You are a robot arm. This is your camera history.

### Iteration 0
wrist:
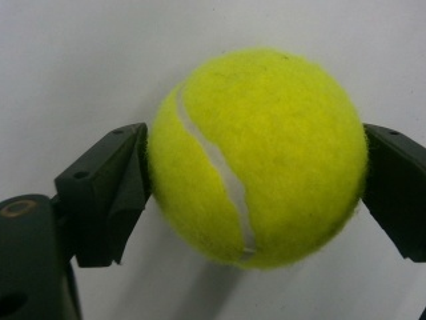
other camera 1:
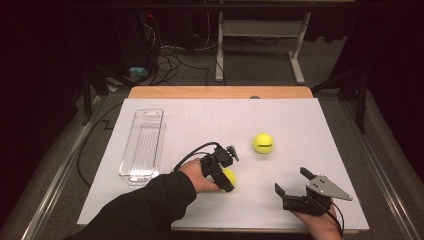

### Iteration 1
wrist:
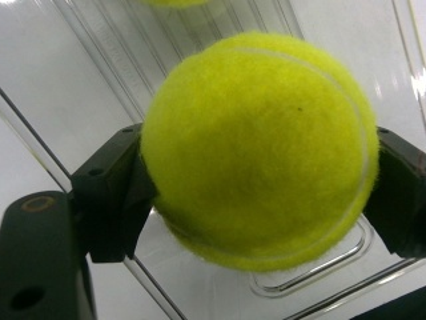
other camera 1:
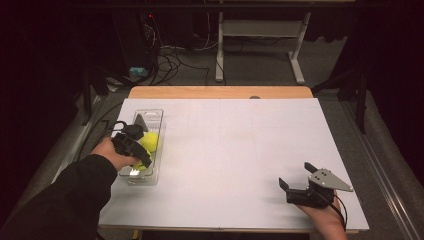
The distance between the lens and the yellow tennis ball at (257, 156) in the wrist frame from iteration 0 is 0.068 metres.
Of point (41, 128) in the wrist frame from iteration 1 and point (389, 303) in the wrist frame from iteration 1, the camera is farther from point (389, 303) in the wrist frame from iteration 1.
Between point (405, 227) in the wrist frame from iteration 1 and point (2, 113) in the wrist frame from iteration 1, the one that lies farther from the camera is point (2, 113) in the wrist frame from iteration 1.
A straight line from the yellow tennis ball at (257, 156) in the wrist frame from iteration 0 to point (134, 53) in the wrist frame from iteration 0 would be 0.082 metres long.
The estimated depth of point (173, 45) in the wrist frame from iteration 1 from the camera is 0.136 metres.
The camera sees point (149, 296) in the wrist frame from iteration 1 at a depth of 0.184 metres.
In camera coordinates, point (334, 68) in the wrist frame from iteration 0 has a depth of 0.129 metres.
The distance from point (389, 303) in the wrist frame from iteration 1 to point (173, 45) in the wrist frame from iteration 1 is 0.225 metres.
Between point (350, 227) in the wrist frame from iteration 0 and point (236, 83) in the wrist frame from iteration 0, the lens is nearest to point (236, 83) in the wrist frame from iteration 0.
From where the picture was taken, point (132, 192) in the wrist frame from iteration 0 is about 0.083 metres away.
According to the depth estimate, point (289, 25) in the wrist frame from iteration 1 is 0.135 metres from the camera.
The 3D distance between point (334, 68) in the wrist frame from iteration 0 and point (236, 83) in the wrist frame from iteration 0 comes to 0.078 metres.
